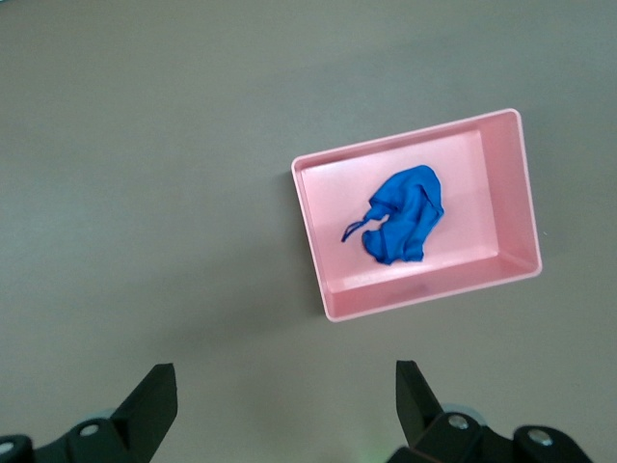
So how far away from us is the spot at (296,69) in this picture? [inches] The depth is 23.2 in.
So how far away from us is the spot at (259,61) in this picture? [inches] The depth is 23.1 in.
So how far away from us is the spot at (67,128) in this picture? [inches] The depth is 23.6 in.
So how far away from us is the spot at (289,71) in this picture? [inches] The depth is 23.2 in.
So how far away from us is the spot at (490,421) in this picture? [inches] The depth is 27.3 in.
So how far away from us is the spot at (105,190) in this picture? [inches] The depth is 24.2 in.
